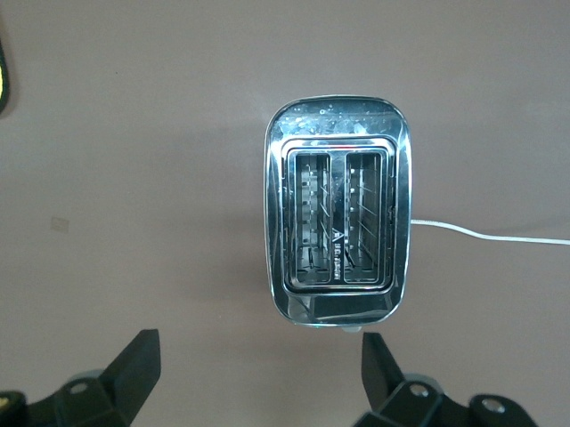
Point <427, 339> and the toaster at pixel <337, 213> sit about three hundred forty-six millimetres from each other.
Seen from the camera, of point <307, 296> and point <194, 21> the further one is point <194, 21>.
The estimated depth of the toaster at pixel <337, 213> from the camera is three hundred sixty-five millimetres.
